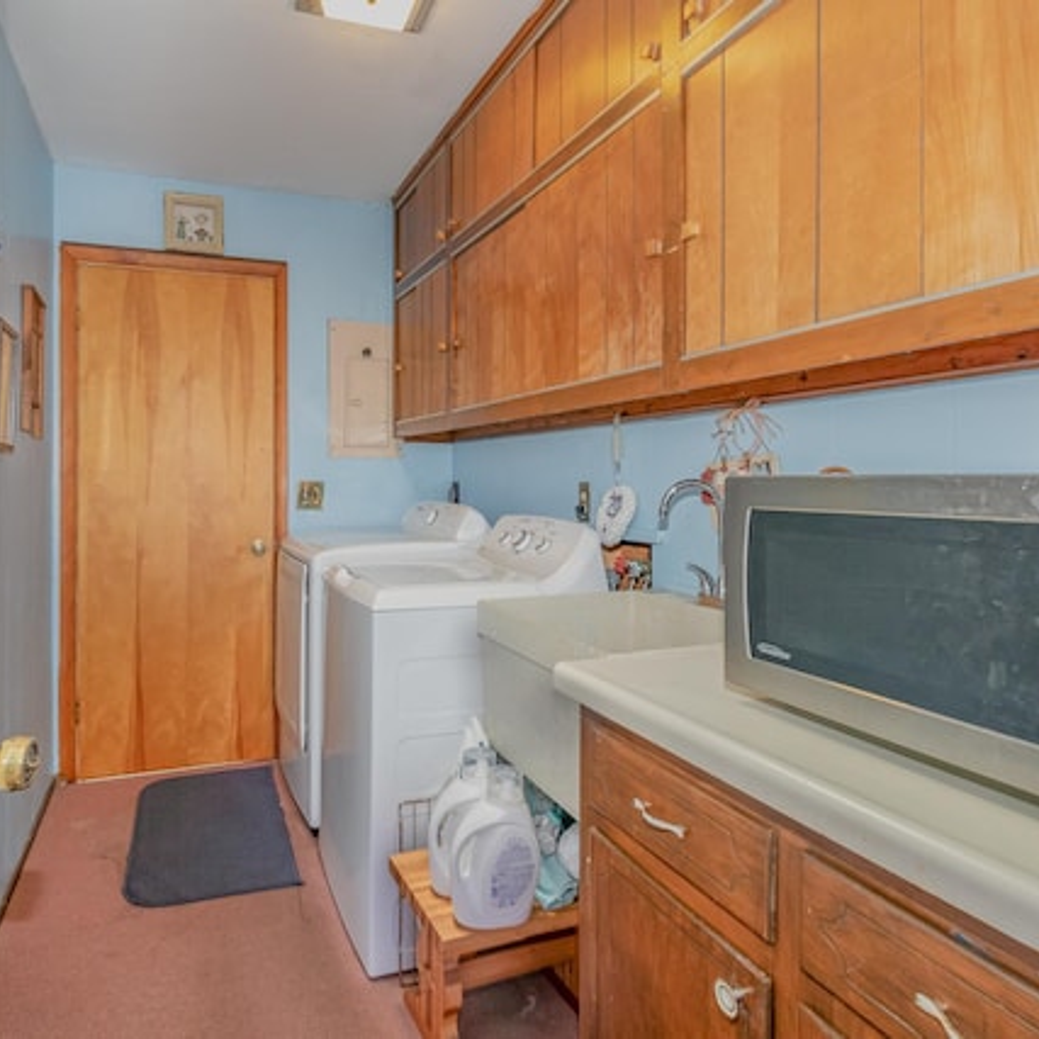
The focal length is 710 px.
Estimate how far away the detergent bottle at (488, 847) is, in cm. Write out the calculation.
Edge pixels: (499, 763), (491, 930)
Physical span ≈ 34.2 cm
Span in the image = √((499 − 491)² + (930 − 763)²) = 167 px
Distance = focal length × physical span ÷ span in the image = 710 × 34.2 ÷ 167 = 145.4 cm
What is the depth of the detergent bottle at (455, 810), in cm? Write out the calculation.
Edge pixels: (485, 742), (433, 891)
Physical span ≈ 33.8 cm
Span in the image = √((485 − 433)² + (891 − 742)²) = 158 px
Distance = focal length × physical span ÷ span in the image = 710 × 33.8 ÷ 158 = 151.9 cm
